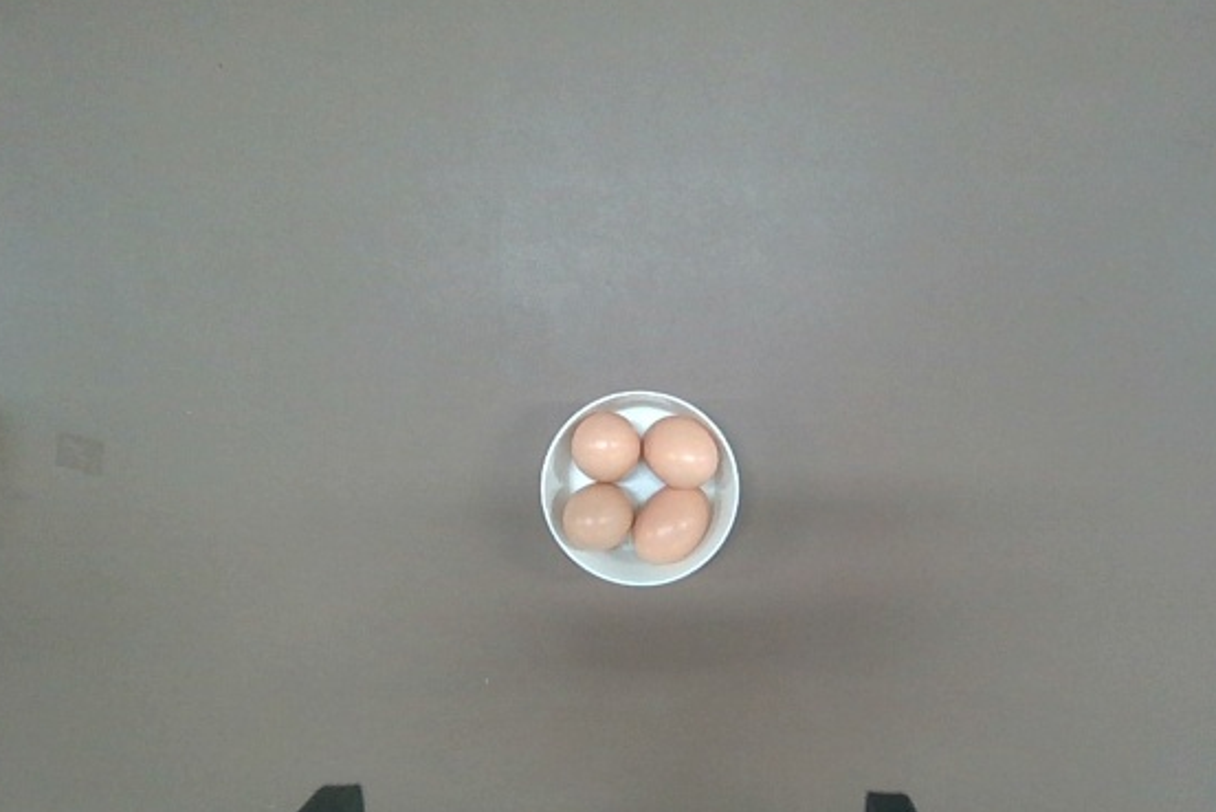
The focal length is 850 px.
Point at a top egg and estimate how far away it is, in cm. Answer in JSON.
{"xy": [608, 439], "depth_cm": 50.4}
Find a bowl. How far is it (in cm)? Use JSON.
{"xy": [640, 406], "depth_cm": 54.0}
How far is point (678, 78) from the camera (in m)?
0.512
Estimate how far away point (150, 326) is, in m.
0.537
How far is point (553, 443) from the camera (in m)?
0.511
